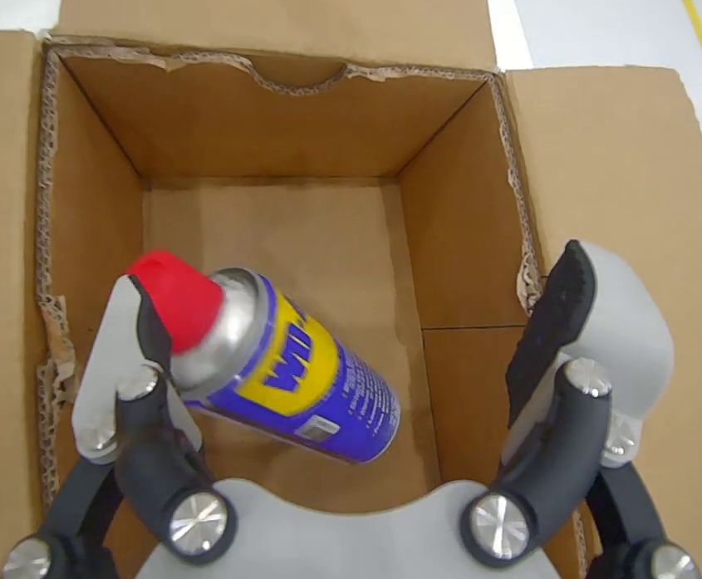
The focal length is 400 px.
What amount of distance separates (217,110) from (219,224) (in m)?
0.111

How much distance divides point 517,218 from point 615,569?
169 mm

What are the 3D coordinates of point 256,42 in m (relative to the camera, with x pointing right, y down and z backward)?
(-0.047, -0.118, -0.181)

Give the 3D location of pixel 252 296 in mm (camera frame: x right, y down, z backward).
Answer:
(-39, 3, -159)

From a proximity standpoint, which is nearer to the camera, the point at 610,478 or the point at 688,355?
the point at 610,478

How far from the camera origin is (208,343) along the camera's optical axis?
146mm

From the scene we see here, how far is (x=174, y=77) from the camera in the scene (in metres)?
0.189

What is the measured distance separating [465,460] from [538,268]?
161 millimetres

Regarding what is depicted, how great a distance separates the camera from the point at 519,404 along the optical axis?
0.300ft

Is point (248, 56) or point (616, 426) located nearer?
point (616, 426)

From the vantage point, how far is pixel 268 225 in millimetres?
324

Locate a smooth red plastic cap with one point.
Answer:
(176, 299)

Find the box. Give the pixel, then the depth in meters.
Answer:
(462, 218), 0.259 meters

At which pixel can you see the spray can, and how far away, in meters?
(311, 376), 0.184 meters

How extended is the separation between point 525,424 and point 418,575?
0.128ft

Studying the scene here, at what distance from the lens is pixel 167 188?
308mm

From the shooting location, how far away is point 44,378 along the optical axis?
155 millimetres

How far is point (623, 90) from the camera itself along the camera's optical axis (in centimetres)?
21.4

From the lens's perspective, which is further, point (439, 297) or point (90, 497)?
point (439, 297)

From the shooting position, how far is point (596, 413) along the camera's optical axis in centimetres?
7.2
